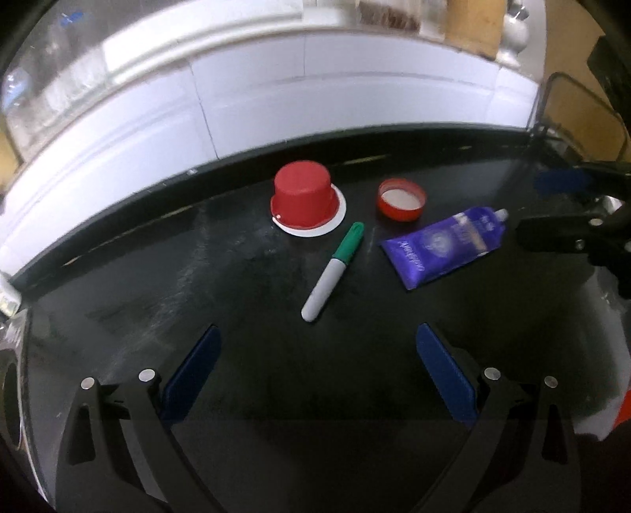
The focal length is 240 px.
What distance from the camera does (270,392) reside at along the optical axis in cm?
14.8

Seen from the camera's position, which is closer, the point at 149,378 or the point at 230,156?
the point at 149,378

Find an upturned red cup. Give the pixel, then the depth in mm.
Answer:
(305,197), 205 mm

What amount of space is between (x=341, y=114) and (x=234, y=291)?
232 millimetres

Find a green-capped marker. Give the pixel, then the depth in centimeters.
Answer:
[333,272], 19.1 centimeters

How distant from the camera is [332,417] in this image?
5.37 inches

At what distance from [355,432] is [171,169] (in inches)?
12.32

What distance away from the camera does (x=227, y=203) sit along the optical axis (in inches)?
10.33

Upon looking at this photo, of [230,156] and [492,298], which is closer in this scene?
[492,298]

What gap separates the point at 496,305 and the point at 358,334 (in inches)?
5.23

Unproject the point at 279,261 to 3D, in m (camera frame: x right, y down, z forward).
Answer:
(-0.032, 0.005, 0.212)

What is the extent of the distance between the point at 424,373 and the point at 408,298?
0.204ft

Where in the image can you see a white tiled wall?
(275, 98)

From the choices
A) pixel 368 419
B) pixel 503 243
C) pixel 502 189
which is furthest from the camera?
pixel 502 189

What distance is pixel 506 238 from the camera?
215mm

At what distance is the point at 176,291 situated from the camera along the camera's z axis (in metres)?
0.198

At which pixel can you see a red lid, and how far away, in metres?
(402, 199), 0.237 metres

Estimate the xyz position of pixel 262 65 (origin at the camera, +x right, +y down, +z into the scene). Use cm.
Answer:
(-5.3, -19.0, 18.3)

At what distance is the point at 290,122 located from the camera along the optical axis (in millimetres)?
246

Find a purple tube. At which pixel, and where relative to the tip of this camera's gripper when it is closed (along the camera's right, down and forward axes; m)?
(443, 246), offset (0.117, -0.044, 0.070)

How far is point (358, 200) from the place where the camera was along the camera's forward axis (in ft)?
0.830

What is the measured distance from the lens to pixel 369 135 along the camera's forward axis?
0.273 metres
